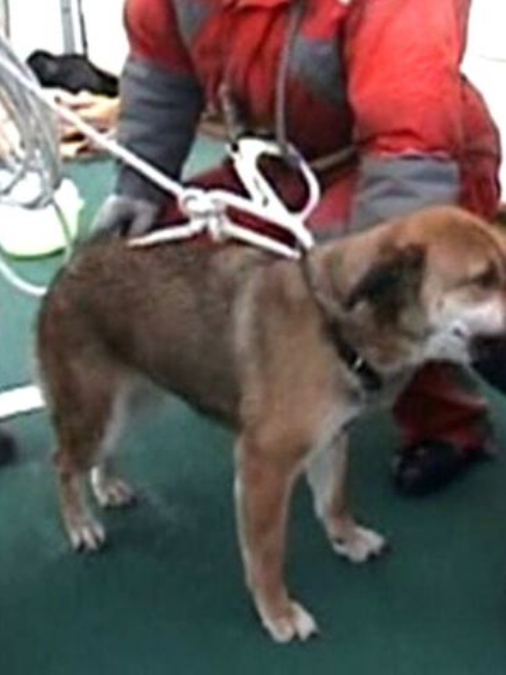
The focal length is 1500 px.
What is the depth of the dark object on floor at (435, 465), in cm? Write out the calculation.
Edge pixels: (393, 458), (490, 457)
True size ~ 13.6 cm
Size in the image = sqrt((490 - 393)**2 + (458 - 457)**2) = 97 px
Distance from the camera = focal length * true size / size in the image = 1500 * 13.6 / 97 = 210.3 cm
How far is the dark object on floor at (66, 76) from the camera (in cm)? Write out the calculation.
Edge pixels: (30, 68), (117, 78)
True size ~ 22.6 cm
Size in the image = sqrt((117 - 30)**2 + (78 - 68)**2) = 88 px
Distance from the camera = focal length * true size / size in the image = 1500 * 22.6 / 88 = 385.2 cm
